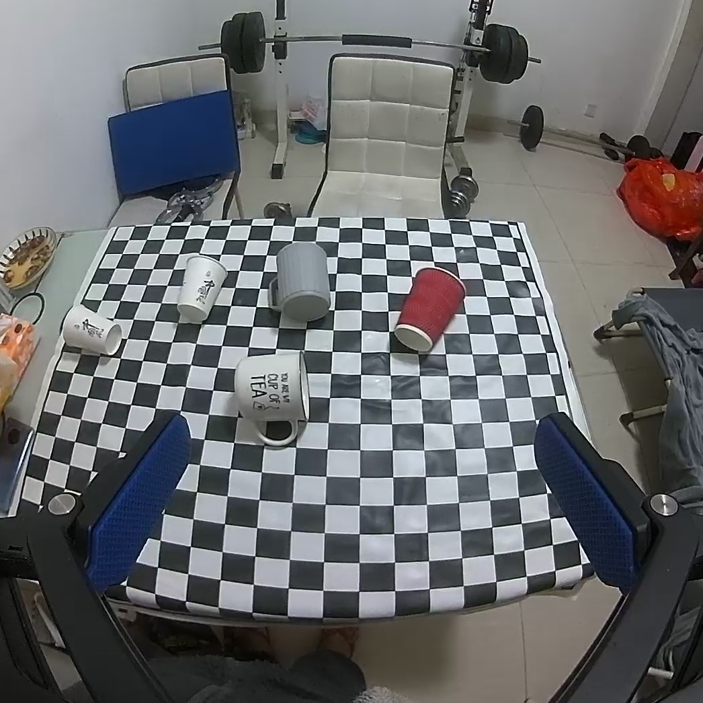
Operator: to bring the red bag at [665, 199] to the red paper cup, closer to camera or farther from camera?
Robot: closer
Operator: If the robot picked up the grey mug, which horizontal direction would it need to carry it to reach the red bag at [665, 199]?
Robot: right
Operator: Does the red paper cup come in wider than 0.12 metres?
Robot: No.
